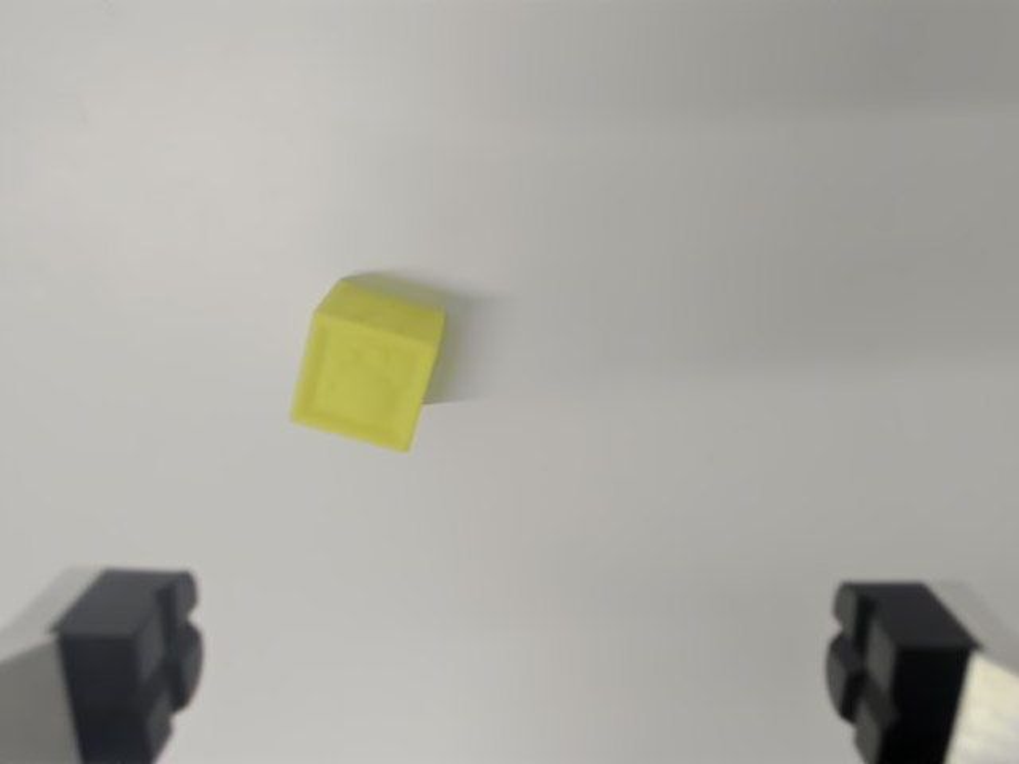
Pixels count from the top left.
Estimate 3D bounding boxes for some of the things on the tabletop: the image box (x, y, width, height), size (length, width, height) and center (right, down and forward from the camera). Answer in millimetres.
- yellow cube: [291, 280, 153, 172]; [56, 54, 58]; [-62, -10, 373] mm

